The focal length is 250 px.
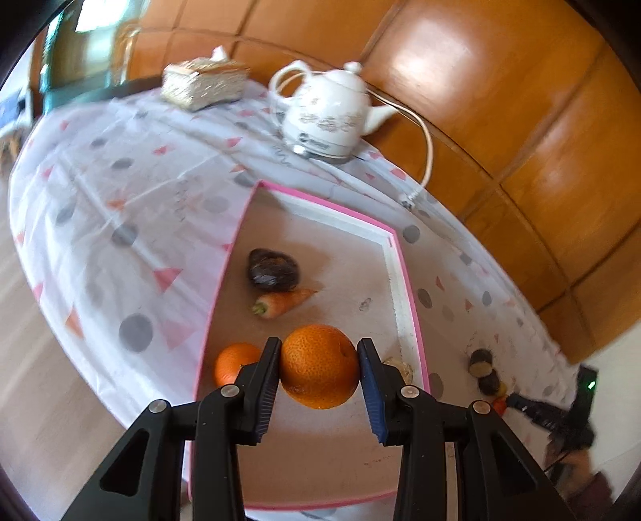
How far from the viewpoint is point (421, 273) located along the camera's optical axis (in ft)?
1.118

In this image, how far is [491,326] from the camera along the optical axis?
0.381m

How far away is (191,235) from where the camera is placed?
0.217 metres

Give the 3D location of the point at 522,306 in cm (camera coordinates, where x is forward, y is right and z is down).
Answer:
(49.3, 54.8, 7.4)

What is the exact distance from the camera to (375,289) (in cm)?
27.5

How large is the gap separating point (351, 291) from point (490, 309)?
13.70 inches

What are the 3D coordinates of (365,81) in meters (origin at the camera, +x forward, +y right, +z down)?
(0.402, 0.102, -0.432)

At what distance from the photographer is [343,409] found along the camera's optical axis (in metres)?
0.183

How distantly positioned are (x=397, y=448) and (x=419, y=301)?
188 millimetres

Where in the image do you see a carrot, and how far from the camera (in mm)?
(283, 303), 195 mm

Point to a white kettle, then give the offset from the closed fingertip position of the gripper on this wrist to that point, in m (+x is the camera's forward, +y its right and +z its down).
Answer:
(327,114), offset (0.210, 0.014, -0.305)

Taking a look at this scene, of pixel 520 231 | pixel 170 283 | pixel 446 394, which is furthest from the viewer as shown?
pixel 520 231

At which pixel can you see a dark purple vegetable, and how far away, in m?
[273, 269], 0.197 m

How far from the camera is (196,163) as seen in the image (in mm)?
276

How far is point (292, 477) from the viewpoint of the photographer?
134mm

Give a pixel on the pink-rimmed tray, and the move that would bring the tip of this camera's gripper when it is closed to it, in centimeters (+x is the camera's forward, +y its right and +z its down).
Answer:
[352,280], offset (13.8, 3.7, -3.3)

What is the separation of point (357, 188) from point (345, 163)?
4.16 inches

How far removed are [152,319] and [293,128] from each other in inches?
14.86

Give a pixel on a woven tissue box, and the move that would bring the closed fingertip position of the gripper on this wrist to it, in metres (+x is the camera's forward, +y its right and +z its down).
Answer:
(202, 82), offset (0.193, -0.224, -0.417)

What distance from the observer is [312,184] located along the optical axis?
33.5 centimetres

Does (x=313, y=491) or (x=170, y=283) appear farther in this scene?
(x=170, y=283)

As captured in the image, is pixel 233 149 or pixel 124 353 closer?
pixel 124 353
